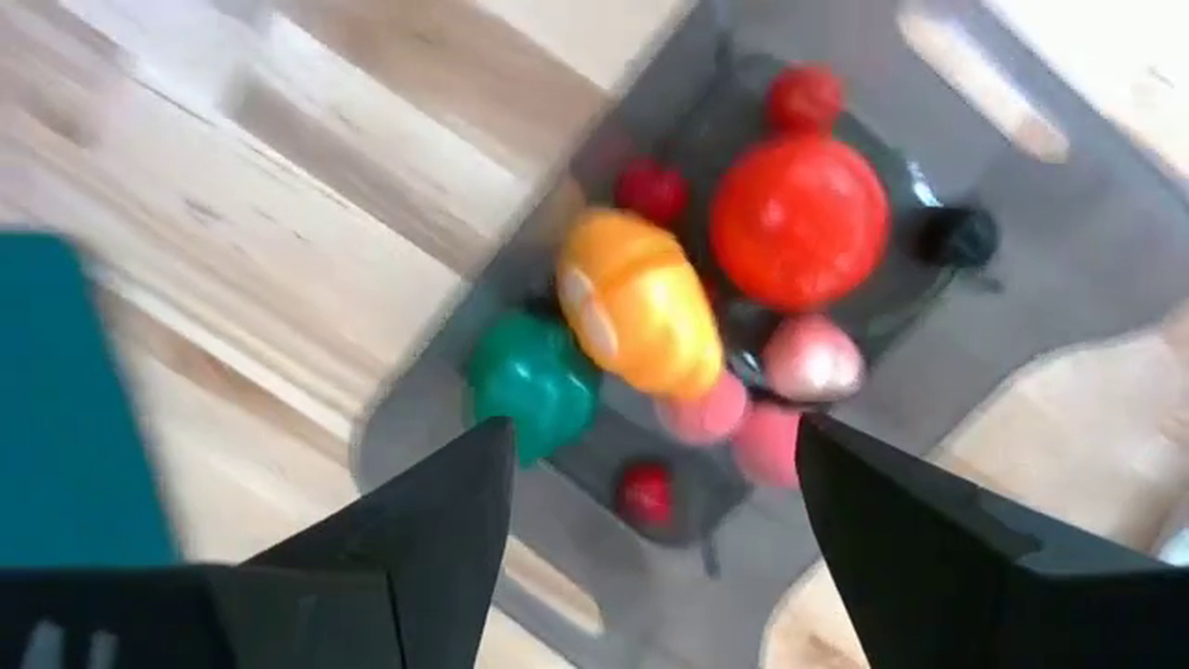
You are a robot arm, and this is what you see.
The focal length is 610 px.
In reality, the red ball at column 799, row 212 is 5.4cm wide.
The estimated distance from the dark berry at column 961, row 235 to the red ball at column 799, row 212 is 6.5cm.
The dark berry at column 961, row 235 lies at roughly 20.3cm from the camera.
